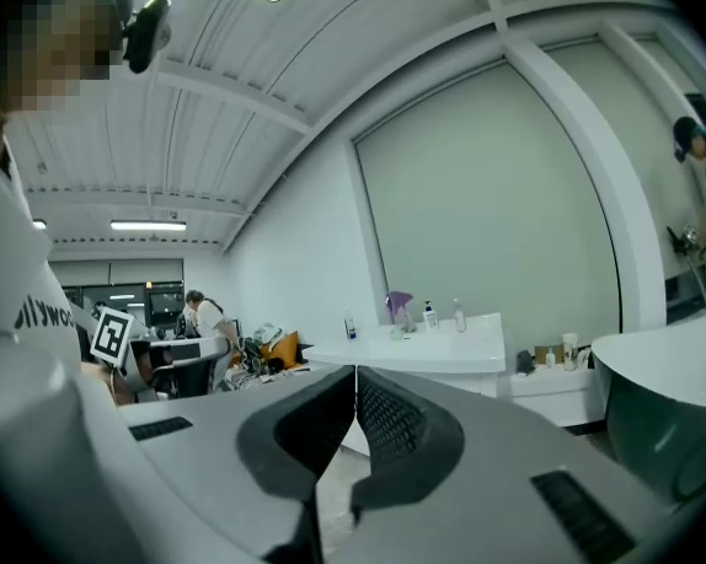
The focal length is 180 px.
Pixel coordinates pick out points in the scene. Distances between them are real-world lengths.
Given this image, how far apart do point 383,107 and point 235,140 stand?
1.553 metres

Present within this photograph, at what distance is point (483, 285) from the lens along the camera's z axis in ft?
3.277

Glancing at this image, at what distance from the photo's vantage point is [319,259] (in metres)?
1.717

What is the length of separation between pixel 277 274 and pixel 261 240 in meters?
0.763

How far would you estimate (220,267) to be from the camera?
3773mm

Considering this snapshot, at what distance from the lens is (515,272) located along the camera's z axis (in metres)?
0.873

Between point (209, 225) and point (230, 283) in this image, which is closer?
point (209, 225)

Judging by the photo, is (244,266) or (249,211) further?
(244,266)

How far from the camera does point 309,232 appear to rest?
1810 mm

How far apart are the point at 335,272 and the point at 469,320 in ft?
3.533

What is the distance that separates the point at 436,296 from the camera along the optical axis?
1204 millimetres

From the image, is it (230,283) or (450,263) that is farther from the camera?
(230,283)

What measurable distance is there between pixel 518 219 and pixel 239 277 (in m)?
4.164

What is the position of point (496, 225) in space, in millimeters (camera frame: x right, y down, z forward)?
(867, -340, 924)

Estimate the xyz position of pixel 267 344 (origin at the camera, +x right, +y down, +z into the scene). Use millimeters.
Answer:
(-1027, 755, 2084)

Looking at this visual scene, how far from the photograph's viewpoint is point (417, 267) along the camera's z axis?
1282mm

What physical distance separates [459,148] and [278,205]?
211.5 centimetres

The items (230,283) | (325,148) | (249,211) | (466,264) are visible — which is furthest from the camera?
(230,283)

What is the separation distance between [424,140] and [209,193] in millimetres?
2851

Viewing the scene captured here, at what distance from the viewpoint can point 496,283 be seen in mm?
951

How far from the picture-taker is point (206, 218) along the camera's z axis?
2.743 metres

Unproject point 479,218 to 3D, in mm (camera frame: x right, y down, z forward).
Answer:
(789, -399, 988)

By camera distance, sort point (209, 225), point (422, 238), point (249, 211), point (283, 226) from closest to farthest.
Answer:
1. point (422, 238)
2. point (283, 226)
3. point (249, 211)
4. point (209, 225)
